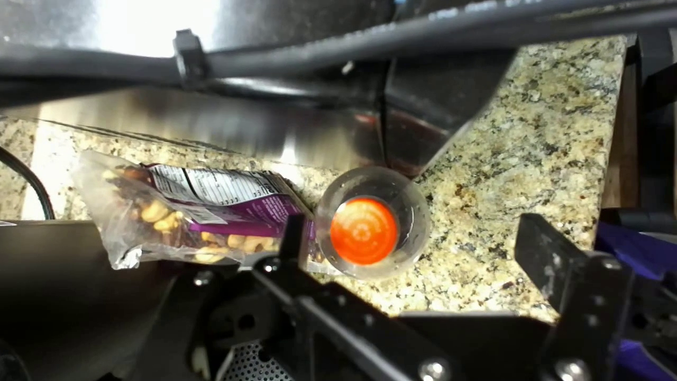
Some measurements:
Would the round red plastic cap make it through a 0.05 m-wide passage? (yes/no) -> yes
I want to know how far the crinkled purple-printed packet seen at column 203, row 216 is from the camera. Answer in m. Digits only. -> 0.273
